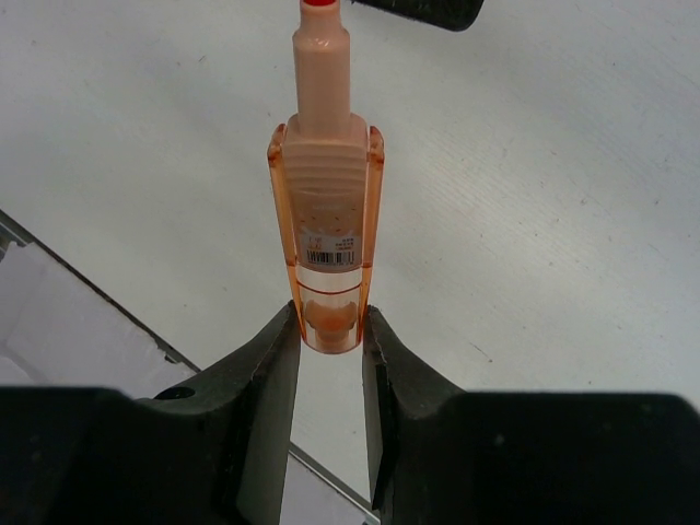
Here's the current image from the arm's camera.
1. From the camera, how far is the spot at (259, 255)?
33.5cm.
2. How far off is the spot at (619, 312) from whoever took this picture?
30.4cm.
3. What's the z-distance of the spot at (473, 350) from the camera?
32.2cm.
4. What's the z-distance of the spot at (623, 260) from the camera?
29.9cm.
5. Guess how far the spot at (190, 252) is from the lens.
34.3cm.
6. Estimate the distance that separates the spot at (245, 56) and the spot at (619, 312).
33.1cm.
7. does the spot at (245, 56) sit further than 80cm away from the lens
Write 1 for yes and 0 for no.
0
